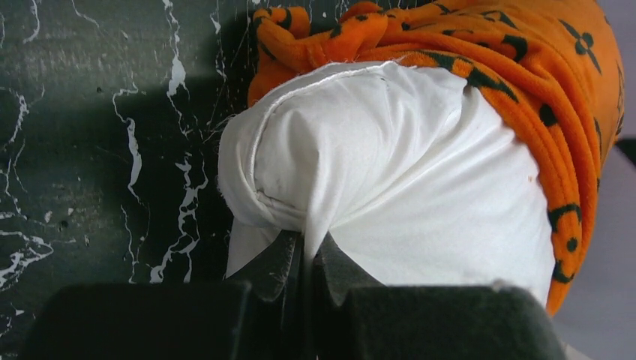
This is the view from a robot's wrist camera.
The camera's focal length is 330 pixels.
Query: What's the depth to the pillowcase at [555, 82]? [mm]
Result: 214 mm
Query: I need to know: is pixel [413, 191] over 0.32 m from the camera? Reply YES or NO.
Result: NO
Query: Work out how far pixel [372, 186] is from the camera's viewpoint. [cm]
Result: 14.9 cm
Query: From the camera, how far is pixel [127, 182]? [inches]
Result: 9.3 in
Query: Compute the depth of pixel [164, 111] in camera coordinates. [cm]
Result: 24.3 cm
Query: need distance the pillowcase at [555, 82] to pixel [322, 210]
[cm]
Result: 20.1 cm
